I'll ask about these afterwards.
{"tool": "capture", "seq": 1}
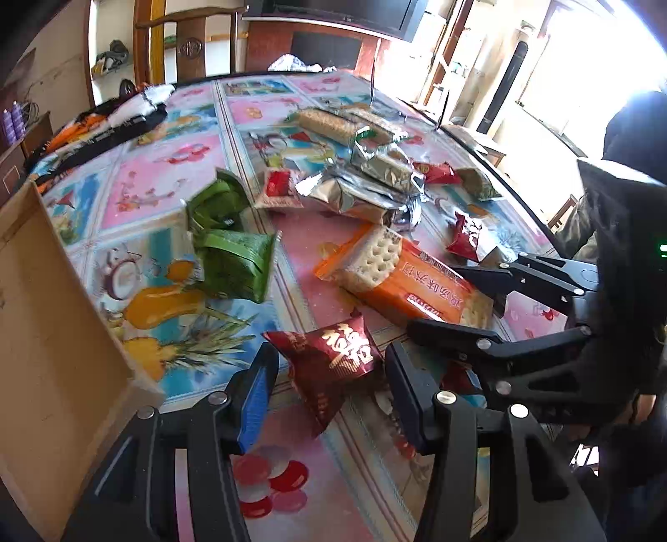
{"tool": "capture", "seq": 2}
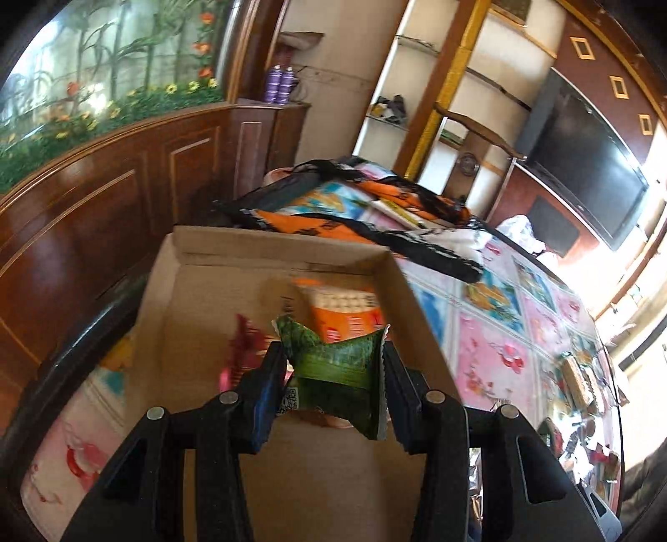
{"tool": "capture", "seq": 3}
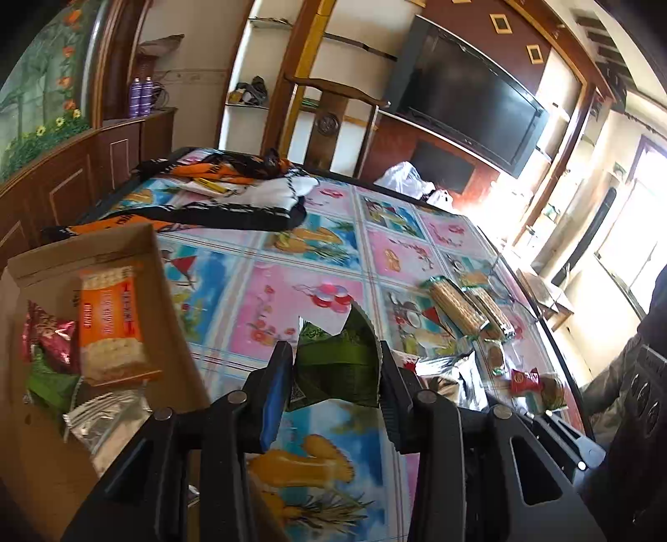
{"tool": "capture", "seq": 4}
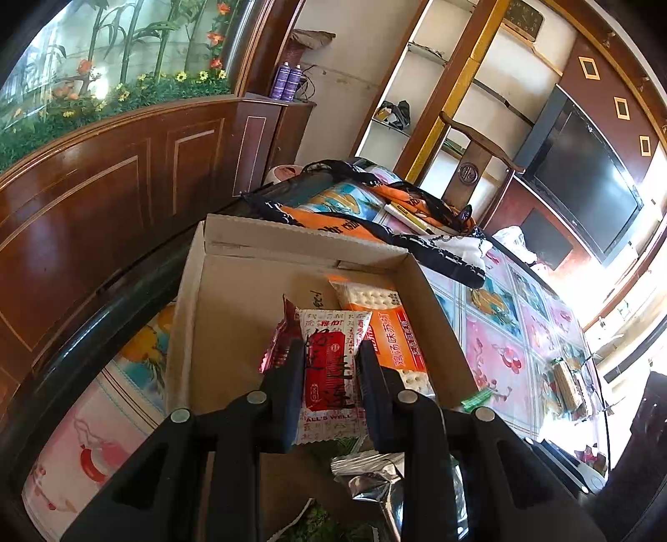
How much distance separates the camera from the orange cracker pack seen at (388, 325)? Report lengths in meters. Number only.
0.196

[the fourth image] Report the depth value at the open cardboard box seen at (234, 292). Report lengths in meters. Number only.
0.189

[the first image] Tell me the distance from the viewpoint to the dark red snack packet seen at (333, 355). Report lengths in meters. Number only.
0.096

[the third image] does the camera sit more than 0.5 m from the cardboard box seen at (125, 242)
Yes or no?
No

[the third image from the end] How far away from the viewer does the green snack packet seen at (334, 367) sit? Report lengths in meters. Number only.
0.094

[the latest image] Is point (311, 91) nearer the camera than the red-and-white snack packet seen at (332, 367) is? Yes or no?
No

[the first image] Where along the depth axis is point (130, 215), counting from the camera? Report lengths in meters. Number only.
0.162

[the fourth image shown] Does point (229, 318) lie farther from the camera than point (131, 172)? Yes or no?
No

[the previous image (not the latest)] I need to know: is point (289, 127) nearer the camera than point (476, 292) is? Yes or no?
No

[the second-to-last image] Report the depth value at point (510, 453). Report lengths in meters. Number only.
0.045

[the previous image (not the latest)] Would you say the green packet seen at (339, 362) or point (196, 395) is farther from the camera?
point (196, 395)

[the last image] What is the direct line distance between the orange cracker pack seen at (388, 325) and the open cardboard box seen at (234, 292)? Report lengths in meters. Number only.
0.123

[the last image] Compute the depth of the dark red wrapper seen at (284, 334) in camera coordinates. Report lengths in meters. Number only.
0.147

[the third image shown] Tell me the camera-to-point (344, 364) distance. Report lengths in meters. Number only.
0.100

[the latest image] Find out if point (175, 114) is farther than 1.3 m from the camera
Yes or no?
No

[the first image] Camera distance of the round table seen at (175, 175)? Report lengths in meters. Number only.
0.196

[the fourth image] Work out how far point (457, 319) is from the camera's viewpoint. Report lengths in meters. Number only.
0.286

